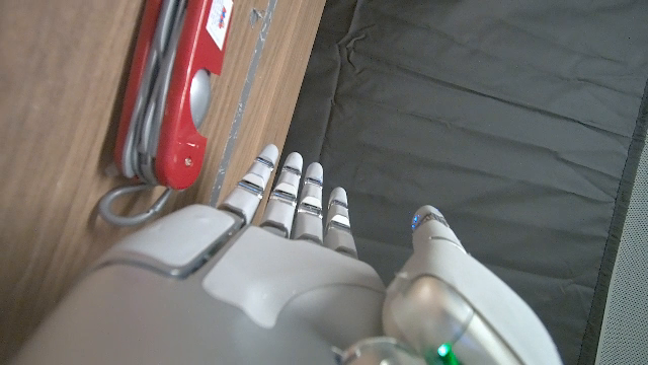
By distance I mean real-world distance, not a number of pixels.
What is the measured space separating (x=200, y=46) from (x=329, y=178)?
418 millimetres

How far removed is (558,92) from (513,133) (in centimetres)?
14.8

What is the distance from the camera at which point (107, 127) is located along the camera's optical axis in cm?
11.2

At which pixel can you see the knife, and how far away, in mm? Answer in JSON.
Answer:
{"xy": [174, 85], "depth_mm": 111}

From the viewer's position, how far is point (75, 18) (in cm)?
8.8

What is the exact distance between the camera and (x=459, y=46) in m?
0.544

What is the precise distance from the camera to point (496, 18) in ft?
1.805

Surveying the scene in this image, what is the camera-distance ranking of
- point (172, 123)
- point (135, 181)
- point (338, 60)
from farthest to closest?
1. point (338, 60)
2. point (135, 181)
3. point (172, 123)

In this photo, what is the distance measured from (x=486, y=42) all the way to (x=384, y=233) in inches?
19.59

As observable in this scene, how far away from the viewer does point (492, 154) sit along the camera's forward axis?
0.547 metres

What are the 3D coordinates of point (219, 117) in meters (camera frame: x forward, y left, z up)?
(0.210, 0.101, 0.063)

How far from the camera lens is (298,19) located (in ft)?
1.189

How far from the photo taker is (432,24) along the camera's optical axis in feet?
1.774

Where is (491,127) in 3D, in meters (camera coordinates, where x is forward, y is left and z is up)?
(0.547, -0.398, 0.142)

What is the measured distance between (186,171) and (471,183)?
0.597 meters

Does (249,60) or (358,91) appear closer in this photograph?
(249,60)

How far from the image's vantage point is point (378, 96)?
53.2cm

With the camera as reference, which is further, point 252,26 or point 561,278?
point 561,278
